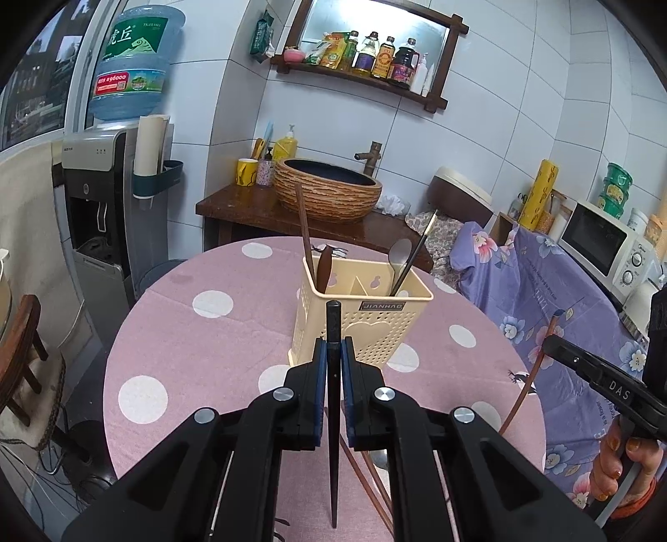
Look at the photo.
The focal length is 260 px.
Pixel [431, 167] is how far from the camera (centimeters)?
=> 102.9cm.
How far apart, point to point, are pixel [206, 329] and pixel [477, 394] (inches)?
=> 17.7in.
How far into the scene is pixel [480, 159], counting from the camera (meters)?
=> 0.977m.
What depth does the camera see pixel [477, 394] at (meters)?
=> 0.355m.
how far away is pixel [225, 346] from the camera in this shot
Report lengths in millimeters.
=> 326mm.
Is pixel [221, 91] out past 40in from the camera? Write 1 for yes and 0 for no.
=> 0
